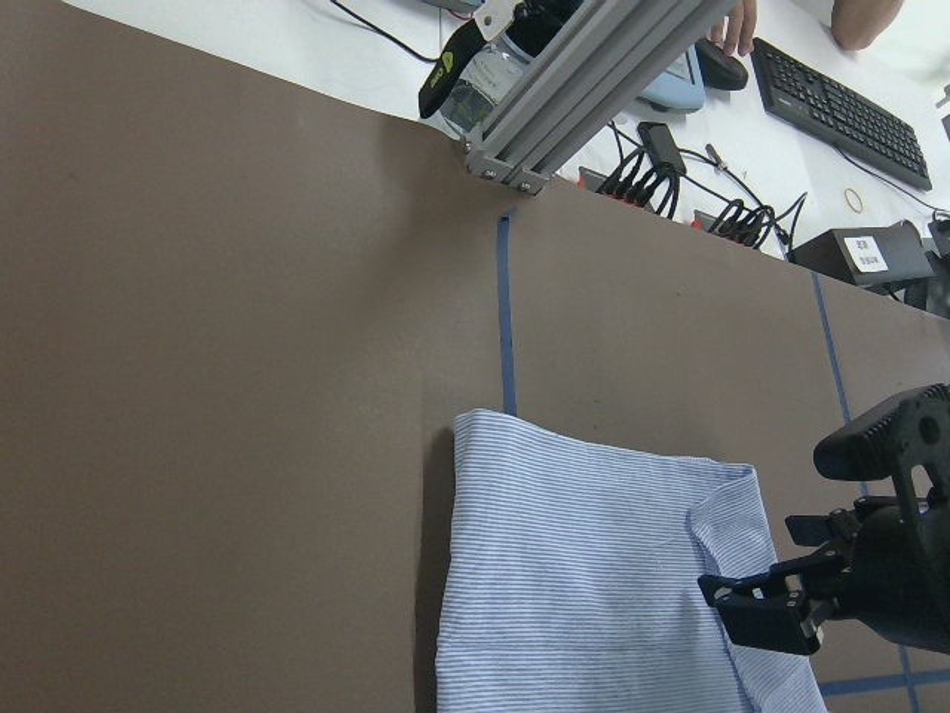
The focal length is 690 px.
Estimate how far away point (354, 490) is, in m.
0.392
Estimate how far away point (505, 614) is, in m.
0.391
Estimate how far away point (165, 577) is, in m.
0.329
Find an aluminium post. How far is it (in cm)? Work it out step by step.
Location: (581, 73)
Opposite edges: (556, 37), (623, 107)
Apparent span = sqrt((623 - 556)**2 + (107 - 37)**2) = 97 px
Actual span ~ 6.3 cm
Distance = focal length * actual span / apparent span = 690 * 6.3 / 97 = 44.8 cm
